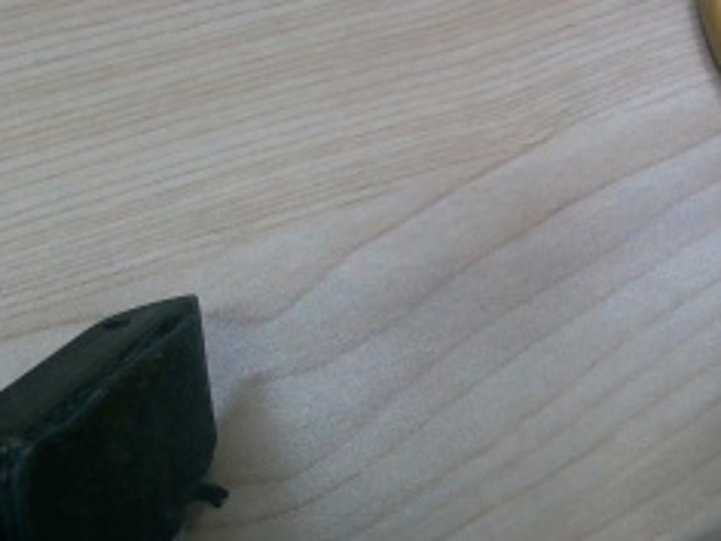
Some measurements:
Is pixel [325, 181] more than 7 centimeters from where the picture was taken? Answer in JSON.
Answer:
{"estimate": true}
